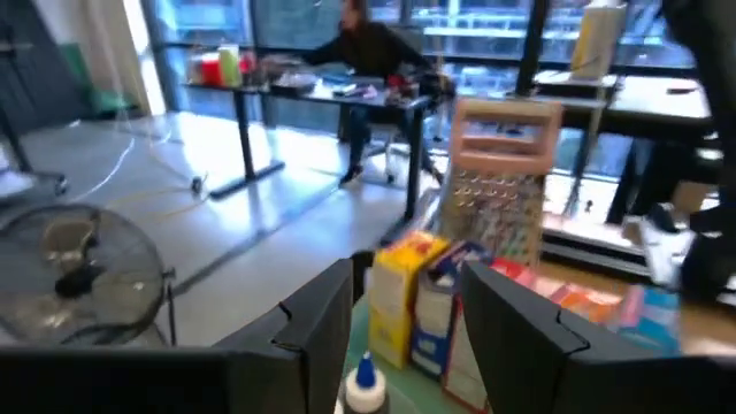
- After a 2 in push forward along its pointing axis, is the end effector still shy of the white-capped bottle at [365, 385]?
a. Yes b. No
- a
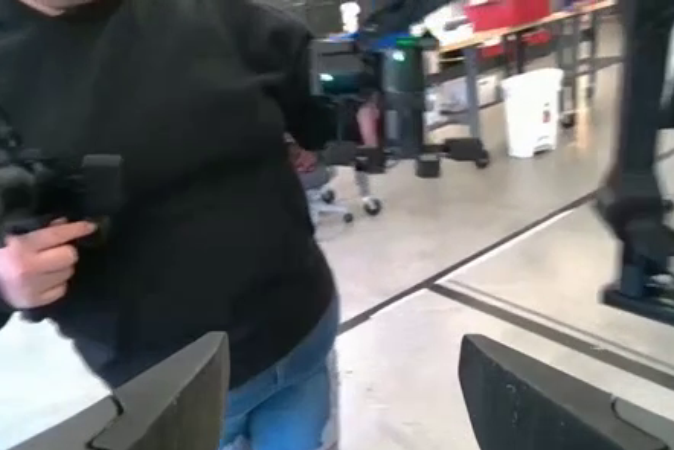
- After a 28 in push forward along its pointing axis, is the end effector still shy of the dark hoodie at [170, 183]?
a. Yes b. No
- b
